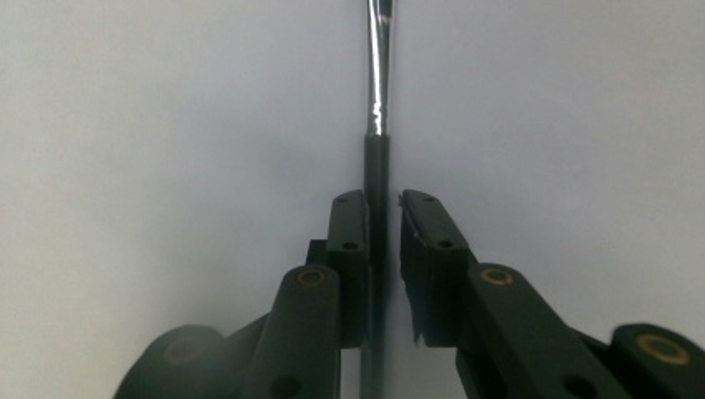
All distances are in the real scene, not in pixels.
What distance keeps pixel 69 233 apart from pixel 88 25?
0.219 ft

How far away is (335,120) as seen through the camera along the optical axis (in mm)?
111

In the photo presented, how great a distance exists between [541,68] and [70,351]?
179mm

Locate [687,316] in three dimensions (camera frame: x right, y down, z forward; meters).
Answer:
(0.106, 0.036, 0.113)

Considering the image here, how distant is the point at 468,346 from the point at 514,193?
2.32 inches

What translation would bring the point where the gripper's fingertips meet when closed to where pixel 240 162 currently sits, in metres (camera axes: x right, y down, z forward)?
(-0.044, -0.020, 0.001)

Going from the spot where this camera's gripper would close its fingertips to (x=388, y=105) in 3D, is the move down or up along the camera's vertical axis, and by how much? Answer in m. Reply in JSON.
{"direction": "up", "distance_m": 0.037}

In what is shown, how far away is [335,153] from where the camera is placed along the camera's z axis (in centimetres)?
11.2

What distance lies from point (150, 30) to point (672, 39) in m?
0.155

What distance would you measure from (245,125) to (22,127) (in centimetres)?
7.3

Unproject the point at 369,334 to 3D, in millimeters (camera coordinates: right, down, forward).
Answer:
(5, 38, 101)

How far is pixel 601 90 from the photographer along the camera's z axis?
0.107 m

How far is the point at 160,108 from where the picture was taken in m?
0.113

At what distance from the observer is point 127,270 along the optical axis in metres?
0.119

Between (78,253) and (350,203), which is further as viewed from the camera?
(78,253)

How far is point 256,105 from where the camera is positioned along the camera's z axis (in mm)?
111

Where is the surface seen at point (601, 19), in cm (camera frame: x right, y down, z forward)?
(7.3, -5.3, 10.4)

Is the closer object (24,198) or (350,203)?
(350,203)

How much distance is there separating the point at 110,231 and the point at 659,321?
0.179 metres

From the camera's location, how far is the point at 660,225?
4.33 inches

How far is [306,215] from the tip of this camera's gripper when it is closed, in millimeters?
23

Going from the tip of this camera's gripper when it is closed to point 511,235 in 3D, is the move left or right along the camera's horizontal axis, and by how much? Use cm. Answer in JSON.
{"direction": "right", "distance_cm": 4.1}

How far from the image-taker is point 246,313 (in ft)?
0.390

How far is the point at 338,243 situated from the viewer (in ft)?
0.239
